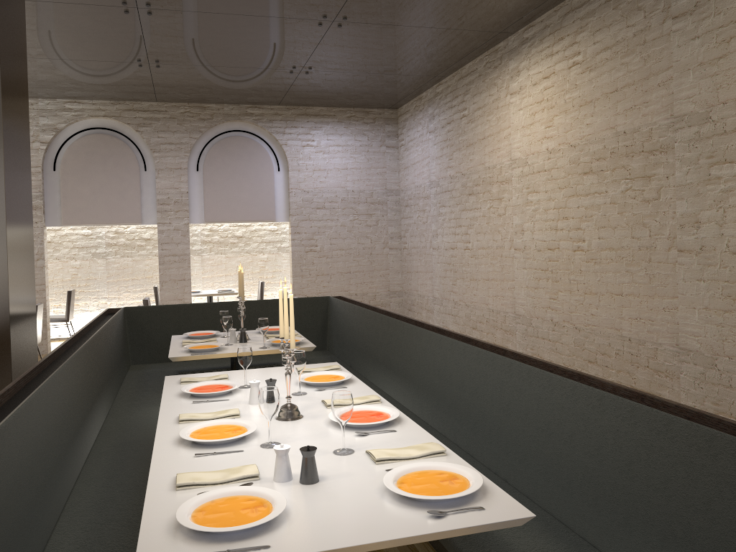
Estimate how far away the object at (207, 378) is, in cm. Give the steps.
Edge pixels: (180, 380), (228, 375)
Actual span ≈ 28.7 cm
Span in pixels = √((228 - 180)² + (380 - 375)²) = 48 px
Focal length ≈ 640 px
Distance from the camera = focal length · actual span / span in pixels = 640 · 28.7 / 48 = 382.7 cm
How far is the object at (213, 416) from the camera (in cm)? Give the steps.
Edge pixels: (178, 419), (239, 412)
Actual span ≈ 29.1 cm
Span in pixels = √((239 - 178)² + (419 - 412)²) = 61 px
Distance from the camera = focal length · actual span / span in pixels = 640 · 29.1 / 61 = 305.3 cm
